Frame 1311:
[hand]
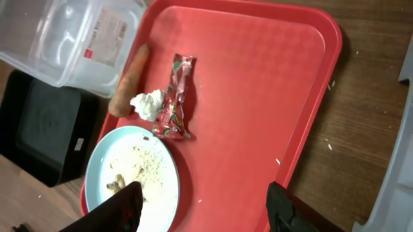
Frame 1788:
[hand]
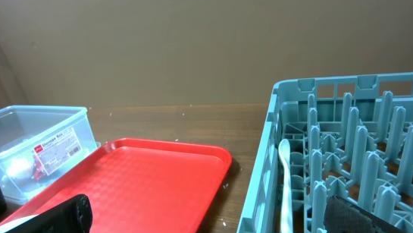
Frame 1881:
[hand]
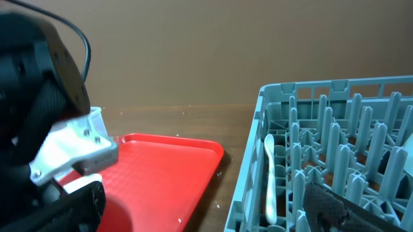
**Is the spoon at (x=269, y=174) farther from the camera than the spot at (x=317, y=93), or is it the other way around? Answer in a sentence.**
The spot at (x=317, y=93) is further.

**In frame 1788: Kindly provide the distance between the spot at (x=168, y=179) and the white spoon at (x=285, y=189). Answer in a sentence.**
They're about 19.8 centimetres apart.

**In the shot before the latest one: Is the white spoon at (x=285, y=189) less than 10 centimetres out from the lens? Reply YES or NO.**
NO

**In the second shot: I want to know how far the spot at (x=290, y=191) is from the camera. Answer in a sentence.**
It's 28.4 centimetres away.

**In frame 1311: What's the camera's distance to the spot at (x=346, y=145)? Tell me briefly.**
Around 22.6 centimetres.

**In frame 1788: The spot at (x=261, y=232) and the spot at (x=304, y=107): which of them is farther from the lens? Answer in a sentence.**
The spot at (x=304, y=107) lies farther out.

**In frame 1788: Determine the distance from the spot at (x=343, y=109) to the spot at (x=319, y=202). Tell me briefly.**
~22.3 centimetres

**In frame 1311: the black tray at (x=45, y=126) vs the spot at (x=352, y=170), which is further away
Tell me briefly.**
The black tray at (x=45, y=126), I'd say.

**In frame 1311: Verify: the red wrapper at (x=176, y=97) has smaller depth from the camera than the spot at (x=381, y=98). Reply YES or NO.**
NO

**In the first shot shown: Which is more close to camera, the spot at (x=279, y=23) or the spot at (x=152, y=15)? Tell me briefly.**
The spot at (x=279, y=23).

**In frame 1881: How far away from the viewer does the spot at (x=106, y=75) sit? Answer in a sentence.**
It's 74.1 centimetres away.

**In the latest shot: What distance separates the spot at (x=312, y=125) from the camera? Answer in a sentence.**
Its depth is about 42.8 centimetres.

